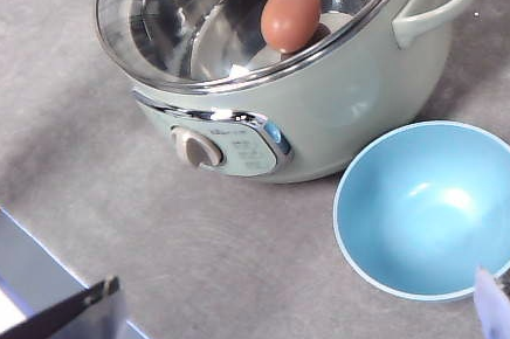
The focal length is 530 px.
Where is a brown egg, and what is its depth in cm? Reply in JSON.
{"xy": [291, 15], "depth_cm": 39.3}
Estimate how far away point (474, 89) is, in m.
0.41
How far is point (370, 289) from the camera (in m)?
0.37
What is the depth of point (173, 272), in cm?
42.5
